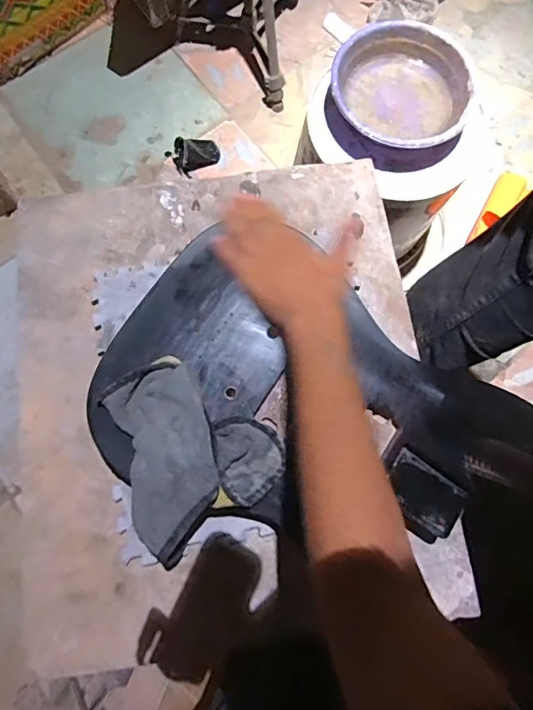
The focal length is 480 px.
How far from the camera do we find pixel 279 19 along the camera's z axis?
105.6 centimetres

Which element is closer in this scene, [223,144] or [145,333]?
[145,333]

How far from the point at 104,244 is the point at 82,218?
44 mm

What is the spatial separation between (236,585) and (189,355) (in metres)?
0.250

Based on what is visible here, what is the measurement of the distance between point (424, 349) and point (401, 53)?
1.446 ft

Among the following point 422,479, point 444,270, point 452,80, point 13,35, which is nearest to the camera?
point 422,479

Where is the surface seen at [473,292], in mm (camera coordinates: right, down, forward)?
(214, -70, 504)

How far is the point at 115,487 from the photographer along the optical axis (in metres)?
0.531

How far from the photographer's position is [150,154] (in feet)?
3.311

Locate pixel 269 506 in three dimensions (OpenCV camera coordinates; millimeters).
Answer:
(1, 136, 489)

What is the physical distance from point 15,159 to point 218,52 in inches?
20.69

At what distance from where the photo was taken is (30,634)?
0.524 m

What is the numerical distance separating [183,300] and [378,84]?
463 millimetres

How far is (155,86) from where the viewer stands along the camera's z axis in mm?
1023

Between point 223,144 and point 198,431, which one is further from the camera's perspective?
point 223,144

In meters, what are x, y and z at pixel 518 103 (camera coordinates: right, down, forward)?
(0.583, -0.586, 1.048)

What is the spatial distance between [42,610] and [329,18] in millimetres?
1244

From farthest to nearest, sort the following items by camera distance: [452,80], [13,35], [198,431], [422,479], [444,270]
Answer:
1. [13,35]
2. [452,80]
3. [444,270]
4. [422,479]
5. [198,431]

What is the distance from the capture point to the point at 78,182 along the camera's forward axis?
99.6 cm

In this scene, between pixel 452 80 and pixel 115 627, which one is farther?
pixel 452 80

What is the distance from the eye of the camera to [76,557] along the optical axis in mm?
531

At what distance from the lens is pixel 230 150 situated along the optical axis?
3.326 ft

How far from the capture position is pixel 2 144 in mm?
1006
